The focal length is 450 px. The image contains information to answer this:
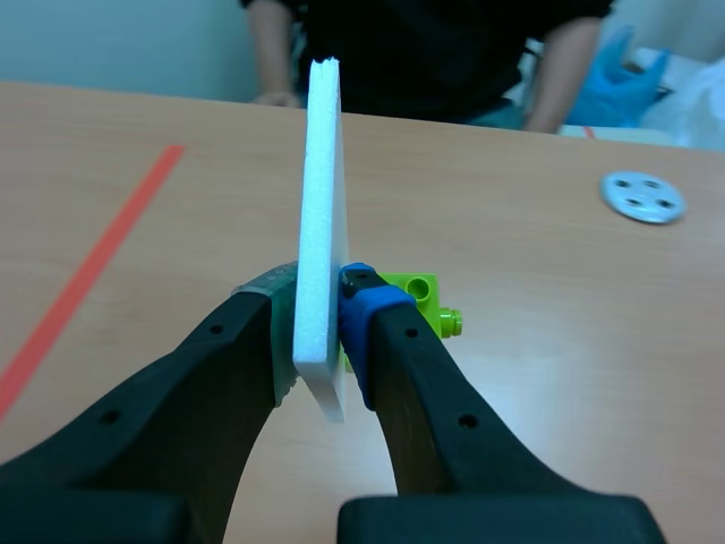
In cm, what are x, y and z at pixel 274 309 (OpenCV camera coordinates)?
(-2.2, 0.9, 10.4)

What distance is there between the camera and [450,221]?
0.43 meters

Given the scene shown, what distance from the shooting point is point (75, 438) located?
0.203 feet

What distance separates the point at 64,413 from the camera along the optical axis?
0.946 ft

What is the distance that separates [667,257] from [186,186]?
463 mm

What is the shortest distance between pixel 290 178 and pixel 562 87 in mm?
464

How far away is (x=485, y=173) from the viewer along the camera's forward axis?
47.7cm

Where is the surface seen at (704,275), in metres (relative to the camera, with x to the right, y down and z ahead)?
(0.302, 0.006, 0.395)

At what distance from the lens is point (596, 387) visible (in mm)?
328

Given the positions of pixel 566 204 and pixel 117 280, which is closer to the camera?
pixel 117 280

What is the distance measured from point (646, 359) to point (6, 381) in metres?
0.47

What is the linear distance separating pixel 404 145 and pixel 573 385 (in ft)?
1.00

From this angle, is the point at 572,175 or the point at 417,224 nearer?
the point at 417,224

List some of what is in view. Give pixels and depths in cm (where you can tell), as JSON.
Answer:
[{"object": "card", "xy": [320, 227], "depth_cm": 10.2}, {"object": "grey disc", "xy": [642, 196], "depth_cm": 44.8}, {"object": "lime-green brick", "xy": [421, 295]}]

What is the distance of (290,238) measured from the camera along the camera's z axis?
0.40 metres

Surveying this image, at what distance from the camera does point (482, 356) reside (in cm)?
33.5

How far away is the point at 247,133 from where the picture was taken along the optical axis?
1.618 ft

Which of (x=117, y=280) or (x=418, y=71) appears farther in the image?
(x=418, y=71)
